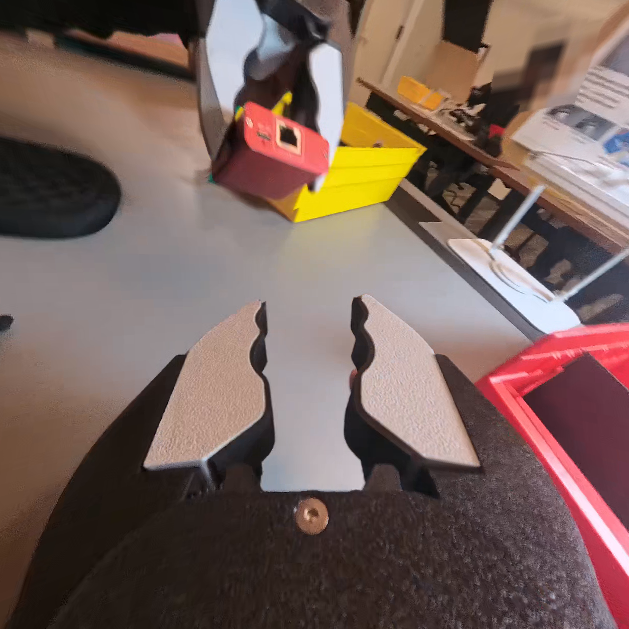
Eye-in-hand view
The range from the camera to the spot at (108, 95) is 17 inches.
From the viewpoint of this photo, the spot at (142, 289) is 9 inches away.
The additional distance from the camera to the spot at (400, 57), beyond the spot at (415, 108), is 95 inches.
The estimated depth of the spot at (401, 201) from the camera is 23 inches.
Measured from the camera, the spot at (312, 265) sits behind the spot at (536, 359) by 4 inches.
